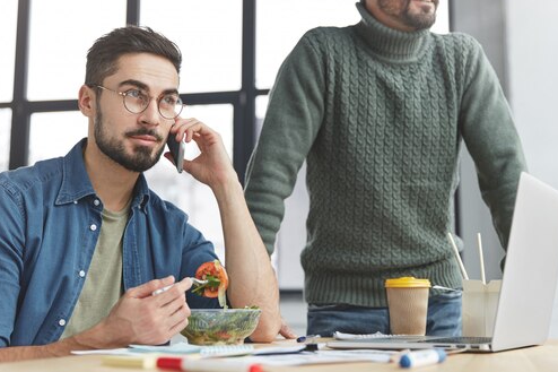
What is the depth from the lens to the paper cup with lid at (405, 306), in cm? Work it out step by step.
Edge pixels: (407, 276), (407, 335)
True size parallel to the image plane ≈ 10.9 cm
Apparent size = 335 - 276 = 59 px
Focal length ≈ 780 px
Distance from the camera = focal length · true size / apparent size = 780 · 10.9 / 59 = 144.1 cm
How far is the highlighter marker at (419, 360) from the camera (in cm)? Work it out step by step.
Edge pixels: (398, 362), (446, 354)
True size parallel to the image plane ≈ 5.7 cm
Apparent size = √((446 - 398)² + (362 - 354)²) = 49 px
Distance from the camera = focal length · true size / apparent size = 780 · 5.7 / 49 = 90.7 cm
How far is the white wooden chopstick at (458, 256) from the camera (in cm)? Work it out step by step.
Edge pixels: (450, 232), (466, 280)
True size parallel to the image plane ≈ 10.3 cm
Apparent size = √((466 - 450)² + (280 - 232)²) = 51 px
Distance from the camera = focal length · true size / apparent size = 780 · 10.3 / 51 = 157.5 cm
